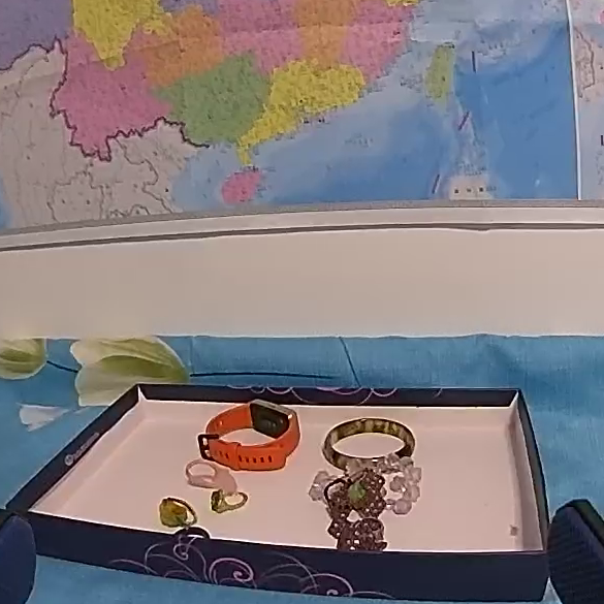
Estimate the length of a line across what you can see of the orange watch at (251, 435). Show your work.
Actual size: about 6.9 cm
Edges: (199, 435), (299, 435)
Apparent size = 299 - 199 = 100 px
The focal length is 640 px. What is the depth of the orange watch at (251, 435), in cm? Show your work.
Depth = focal length * actual size / apparent size = 640 * 6.9 / 100 = 44.2 cm
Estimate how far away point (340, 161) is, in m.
0.498
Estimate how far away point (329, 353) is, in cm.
52.7
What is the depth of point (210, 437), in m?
0.429
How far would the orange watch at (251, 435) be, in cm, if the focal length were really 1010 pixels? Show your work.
Depth = focal length * actual size / apparent size = 1010 * 6.9 / 100 = 69.7 cm
